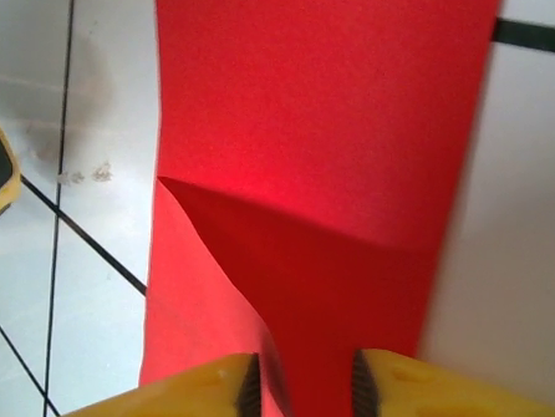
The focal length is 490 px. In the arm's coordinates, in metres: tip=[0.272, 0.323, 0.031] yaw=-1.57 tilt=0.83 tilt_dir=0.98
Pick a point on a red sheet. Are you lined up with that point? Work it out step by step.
Red sheet: pixel (326, 19)
Where the gripper would land if it went straight down: (348, 358)
Error right in the image ≈ -0.007 m
Error up in the image ≈ 0.071 m
Image right, in the arm's axes = (cos(yaw), sin(yaw)) = (cos(-1.57), sin(-1.57)) = (0.001, -1.000)
Image up, in the arm's axes = (-sin(yaw), cos(yaw)) = (1.000, 0.001)
Move = error right · image right + error up · image up = -0.007 · (0.001, -1.000) + 0.071 · (1.000, 0.001) = (0.071, 0.007) m
New position = tip + move = (0.272, 0.323) + (0.071, 0.007) = (0.343, 0.330) m
Length of the move = √(0.071² + 0.007²) = 0.071 m
Lined up (within 0.02 m)? 0.071 ≥ 0.02, so no
